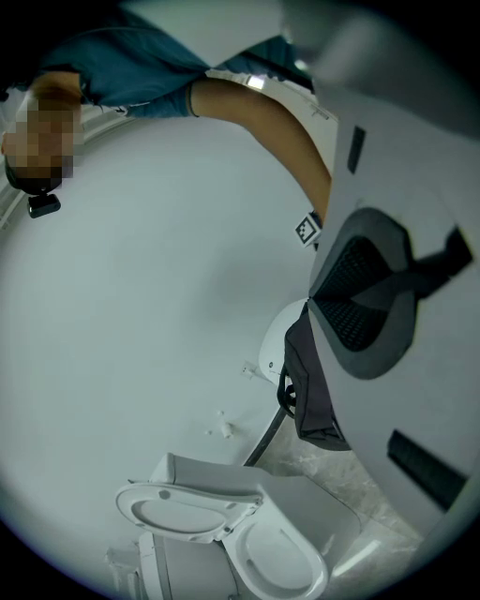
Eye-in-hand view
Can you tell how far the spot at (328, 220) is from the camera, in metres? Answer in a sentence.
The camera is separated from the spot at (328, 220) by 0.072 m.

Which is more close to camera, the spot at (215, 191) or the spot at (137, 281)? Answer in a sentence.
Measured from the camera, the closer of the spot at (215, 191) and the spot at (137, 281) is the spot at (137, 281).

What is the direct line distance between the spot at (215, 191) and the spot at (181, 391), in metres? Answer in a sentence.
The real-world distance between the spot at (215, 191) and the spot at (181, 391) is approximately 1.190 m.

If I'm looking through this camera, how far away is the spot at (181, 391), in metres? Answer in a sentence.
The depth of the spot at (181, 391) is 0.599 m.

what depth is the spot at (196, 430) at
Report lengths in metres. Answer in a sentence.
Seen from the camera, the spot at (196, 430) lies at a depth of 0.583 m.

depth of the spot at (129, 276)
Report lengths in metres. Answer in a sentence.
The spot at (129, 276) has a depth from the camera of 0.576 m.

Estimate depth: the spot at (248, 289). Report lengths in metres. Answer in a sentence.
The spot at (248, 289) appears at a camera distance of 0.795 m.

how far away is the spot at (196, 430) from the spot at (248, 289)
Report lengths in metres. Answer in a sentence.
A string stretched from the spot at (248, 289) to the spot at (196, 430) would measure 0.832 m.

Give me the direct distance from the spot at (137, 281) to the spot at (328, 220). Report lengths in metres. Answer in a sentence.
The spot at (137, 281) and the spot at (328, 220) are 0.754 m apart.

